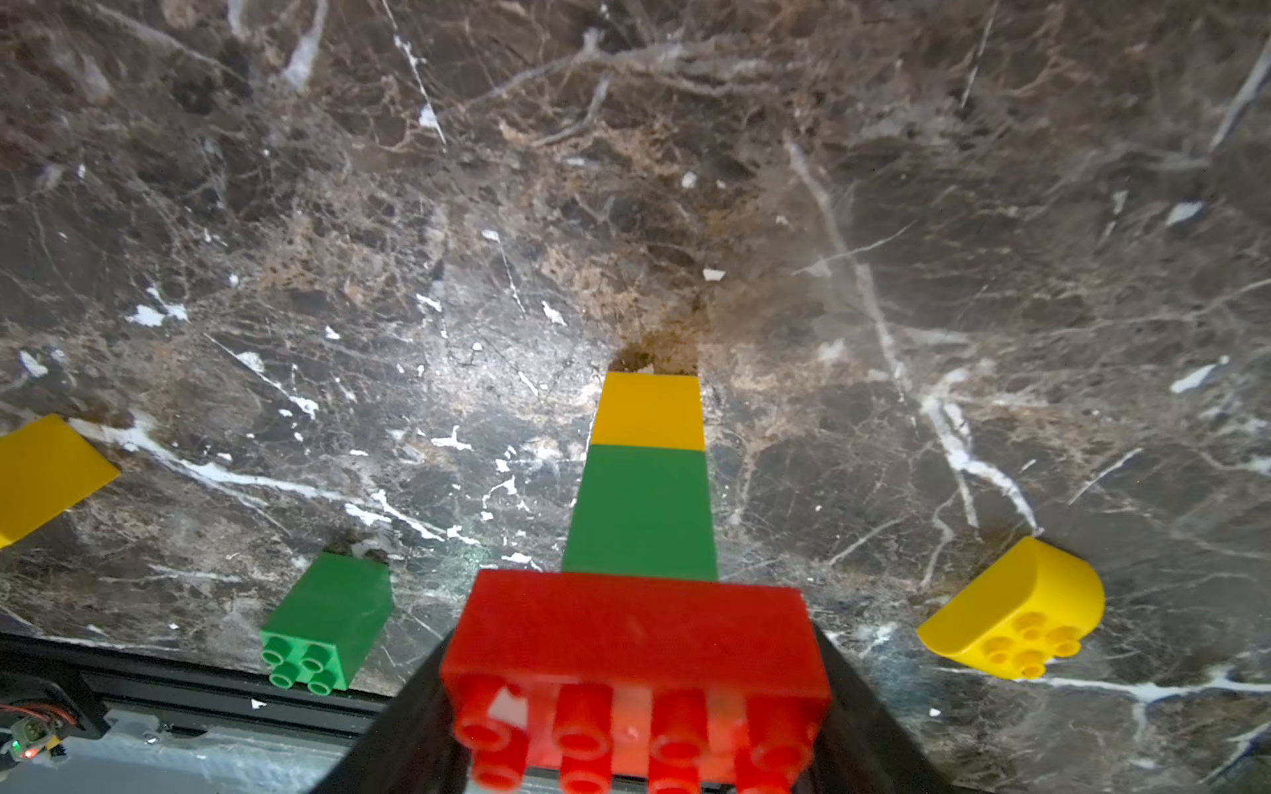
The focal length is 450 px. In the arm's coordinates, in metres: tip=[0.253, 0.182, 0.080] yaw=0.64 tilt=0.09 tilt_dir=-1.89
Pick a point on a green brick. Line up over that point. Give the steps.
Green brick: pixel (642, 530)
Where the gripper would land: (636, 648)
Offset right in the image ≈ 0.000 m
Offset up in the image ≈ 0.018 m
Image right, in the arm's axes = (cos(yaw), sin(yaw)) = (cos(0.64), sin(0.64)) = (0.802, 0.597)
Image up, in the arm's axes = (-sin(yaw), cos(yaw)) = (-0.597, 0.802)
Move = offset right × image right + offset up × image up = 0.000 × (0.802, 0.597) + 0.018 × (-0.597, 0.802) = (-0.011, 0.014) m
Target = tip + move = (0.253, 0.182) + (-0.011, 0.014) = (0.242, 0.196) m
Length of the move = √((-0.011)² + 0.014²) = 0.018 m
Already lined up (within 0.02 m)? 0.018 < 0.02, so yes
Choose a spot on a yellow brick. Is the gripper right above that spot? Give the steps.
Yellow brick: pixel (651, 406)
Where the gripper would land: (636, 648)
Offset right in the image ≈ 0.000 m
Offset up in the image ≈ 0.020 m
Image right, in the arm's axes = (cos(yaw), sin(yaw)) = (cos(0.64), sin(0.64)) = (0.802, 0.597)
Image up, in the arm's axes = (-sin(yaw), cos(yaw)) = (-0.597, 0.802)
Move = offset right × image right + offset up × image up = 0.000 × (0.802, 0.597) + 0.020 × (-0.597, 0.802) = (-0.012, 0.016) m
Target = tip + move = (0.253, 0.182) + (-0.012, 0.016) = (0.241, 0.198) m
Length of the move = √((-0.012)² + 0.016²) = 0.02000 m
Lined up (within 0.02 m)? 0.02000 ≥ 0.02, so no
